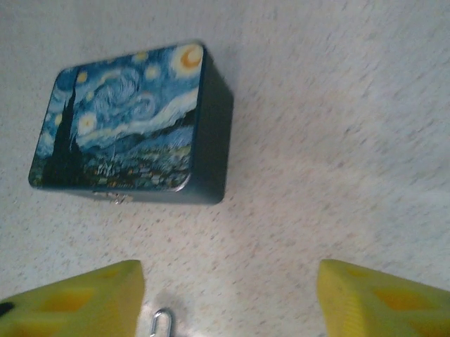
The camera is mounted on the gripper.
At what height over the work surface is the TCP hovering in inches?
I'd estimate 5.8in.
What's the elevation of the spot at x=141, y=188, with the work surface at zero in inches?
Its height is 3.0in.
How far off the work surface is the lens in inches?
The camera is at 9.5in.
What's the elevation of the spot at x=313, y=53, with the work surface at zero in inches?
Its height is 0.0in.
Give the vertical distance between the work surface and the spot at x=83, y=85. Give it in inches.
Its height is 3.0in.
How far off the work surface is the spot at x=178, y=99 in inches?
It's 3.0in up.
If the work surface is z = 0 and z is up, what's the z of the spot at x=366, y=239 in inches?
It's 0.0in up.
